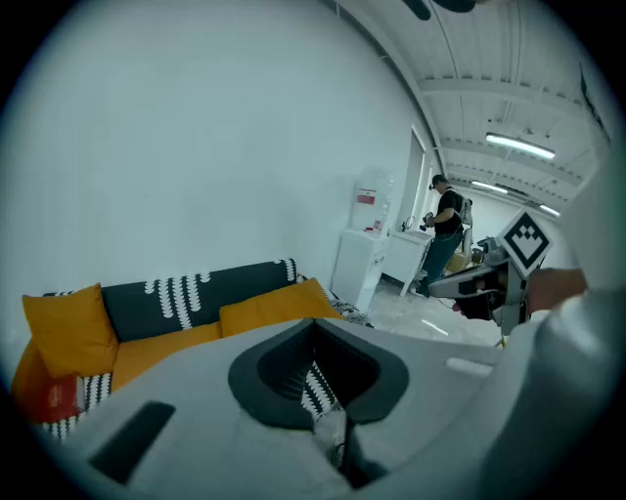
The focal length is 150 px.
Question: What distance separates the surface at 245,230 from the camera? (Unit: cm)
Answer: 70.9 cm.

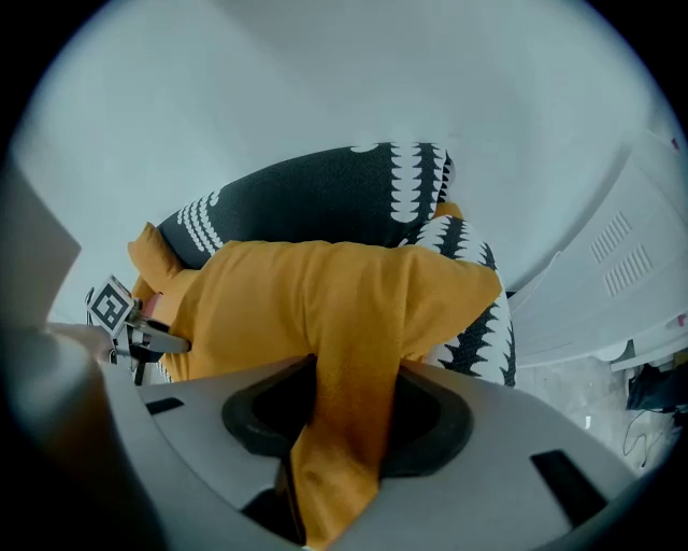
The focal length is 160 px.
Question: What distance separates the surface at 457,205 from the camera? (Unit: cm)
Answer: 29.0 cm.

